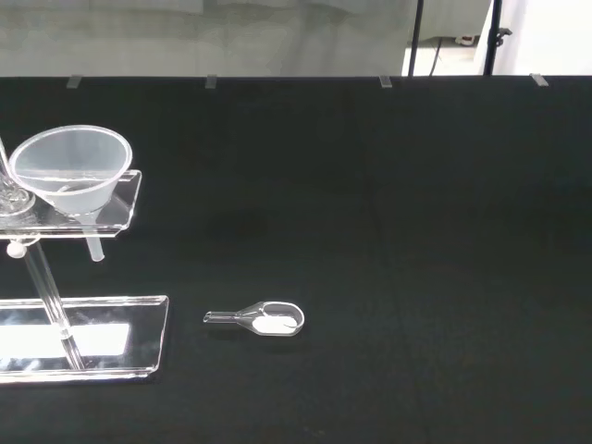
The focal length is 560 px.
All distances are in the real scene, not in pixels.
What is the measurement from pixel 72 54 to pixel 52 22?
81 mm

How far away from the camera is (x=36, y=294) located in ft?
2.041

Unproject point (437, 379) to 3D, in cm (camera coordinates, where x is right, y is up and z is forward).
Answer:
(13.6, -15.4, 55.8)

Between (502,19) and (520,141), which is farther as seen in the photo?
(502,19)

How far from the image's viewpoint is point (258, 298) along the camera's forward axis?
62.8 centimetres

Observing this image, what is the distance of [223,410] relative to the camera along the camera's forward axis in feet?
1.723

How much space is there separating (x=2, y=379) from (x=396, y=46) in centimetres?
115.8

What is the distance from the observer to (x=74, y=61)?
1343mm

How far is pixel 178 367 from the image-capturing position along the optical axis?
21.95 inches

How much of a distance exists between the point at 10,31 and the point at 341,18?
752 mm

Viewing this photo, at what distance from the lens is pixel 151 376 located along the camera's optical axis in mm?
549

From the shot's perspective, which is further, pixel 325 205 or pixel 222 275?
pixel 325 205

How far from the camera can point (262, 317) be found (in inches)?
23.49

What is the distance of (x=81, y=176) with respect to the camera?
46.9cm

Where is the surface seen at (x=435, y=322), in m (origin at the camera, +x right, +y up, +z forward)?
(0.147, -0.108, 0.611)

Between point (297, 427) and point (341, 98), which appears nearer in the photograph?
point (297, 427)

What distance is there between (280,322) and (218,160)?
1.026 ft

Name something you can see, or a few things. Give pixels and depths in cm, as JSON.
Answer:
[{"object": "funnel", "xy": [76, 166], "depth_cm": 46.9}]
